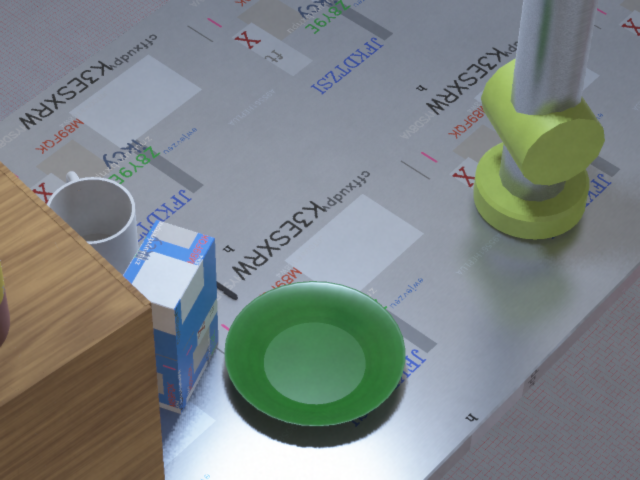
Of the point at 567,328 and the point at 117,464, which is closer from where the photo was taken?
the point at 117,464

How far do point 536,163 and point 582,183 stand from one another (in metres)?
0.112

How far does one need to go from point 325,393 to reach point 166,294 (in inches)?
8.48

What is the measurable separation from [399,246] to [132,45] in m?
0.418

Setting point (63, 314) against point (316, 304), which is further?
point (316, 304)

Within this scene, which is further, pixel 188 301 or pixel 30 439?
pixel 188 301

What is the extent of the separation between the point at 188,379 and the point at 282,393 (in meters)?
0.094

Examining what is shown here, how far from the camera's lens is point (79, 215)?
1855 millimetres

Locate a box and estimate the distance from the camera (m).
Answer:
(178, 306), 1.629 m

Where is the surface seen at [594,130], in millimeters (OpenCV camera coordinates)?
(272, -109, 1804)

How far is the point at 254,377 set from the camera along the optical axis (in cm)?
176.1

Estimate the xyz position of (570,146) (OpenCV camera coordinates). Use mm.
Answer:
(249, -93, 1808)

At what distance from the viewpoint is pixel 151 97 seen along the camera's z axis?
2.020m

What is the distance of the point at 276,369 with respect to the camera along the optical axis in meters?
1.775

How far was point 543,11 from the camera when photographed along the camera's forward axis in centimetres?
169.1

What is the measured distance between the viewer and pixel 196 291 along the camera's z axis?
166.9 centimetres

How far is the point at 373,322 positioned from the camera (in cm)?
180.1

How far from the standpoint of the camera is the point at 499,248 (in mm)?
1887
